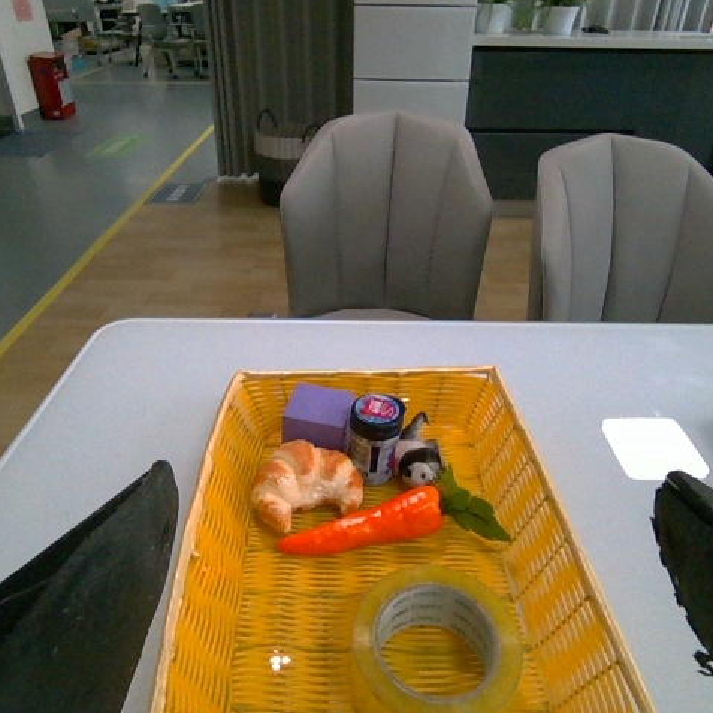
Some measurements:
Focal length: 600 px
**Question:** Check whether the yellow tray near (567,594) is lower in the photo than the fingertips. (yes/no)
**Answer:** Yes.

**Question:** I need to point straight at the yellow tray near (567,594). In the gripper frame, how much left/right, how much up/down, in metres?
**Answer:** The gripper should go 0.139 m to the right and 0.279 m down.

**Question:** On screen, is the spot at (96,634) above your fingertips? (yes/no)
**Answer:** No.

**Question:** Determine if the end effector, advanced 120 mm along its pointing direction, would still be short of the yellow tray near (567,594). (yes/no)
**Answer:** yes

